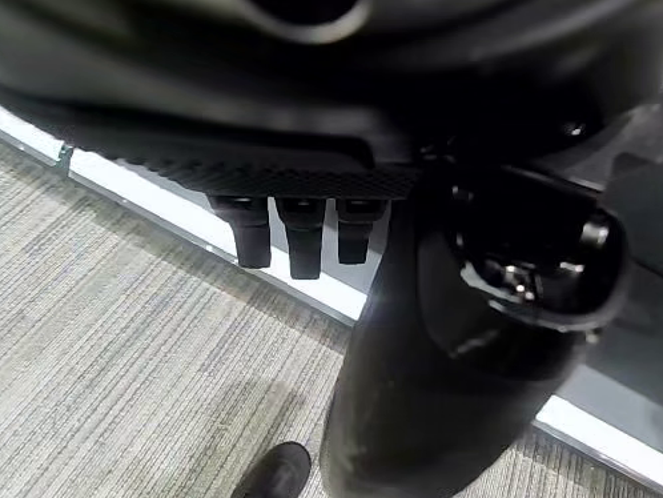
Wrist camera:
the spot at pixel (11, 141) to the spot at pixel (225, 173) depth separation	58.2 cm
the spot at pixel (615, 484) to the spot at pixel (345, 292) depth separation	8.0 cm
the spot at pixel (374, 344) camera distance	7.3 cm
